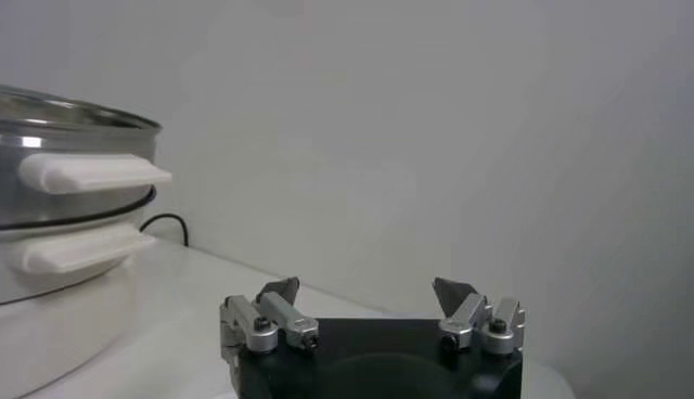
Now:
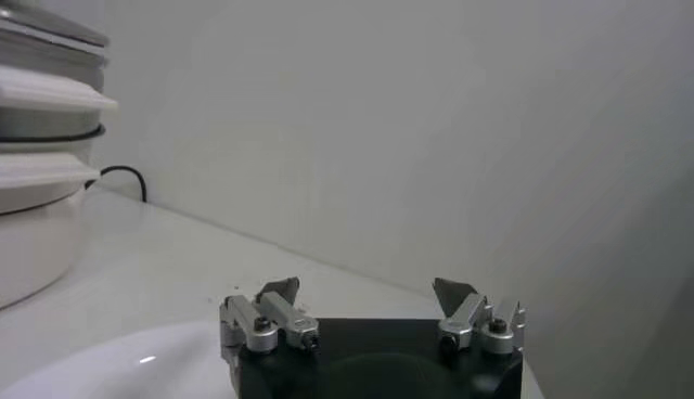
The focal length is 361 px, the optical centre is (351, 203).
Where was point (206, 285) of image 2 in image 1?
hidden
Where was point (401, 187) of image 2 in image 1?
[441, 228]
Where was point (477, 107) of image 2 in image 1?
[518, 147]
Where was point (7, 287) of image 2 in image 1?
[71, 355]
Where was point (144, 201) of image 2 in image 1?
[186, 245]
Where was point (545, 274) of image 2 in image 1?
[600, 318]
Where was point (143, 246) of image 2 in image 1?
[189, 296]
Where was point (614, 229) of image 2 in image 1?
[675, 270]
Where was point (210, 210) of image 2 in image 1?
[250, 254]
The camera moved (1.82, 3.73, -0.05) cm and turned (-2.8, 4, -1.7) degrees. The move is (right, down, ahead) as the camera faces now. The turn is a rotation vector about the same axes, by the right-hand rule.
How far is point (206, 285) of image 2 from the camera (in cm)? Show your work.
Match in image 1: hidden, so can't triangulate
Estimated depth ≈ 40.7 cm
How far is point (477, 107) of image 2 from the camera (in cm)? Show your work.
Match in image 1: (518, 147)
Lens distortion: small
Corrected for the turn = (518, 147) rotated by (2.8, -4, 1.7) degrees = (491, 135)
Shift in y = 135 − 107 = 28 px
Pixels from centre = 135 − 203 = -68 px
Depth = (focal length × move down − pixels from centre × move ahead) ÷ shift = (361 × 3.73 − (-68) × (-0.05)) ÷ 28 = (1346.53 − 3.4) ÷ 28 = 1343.13 ÷ 28 = 48.0 cm
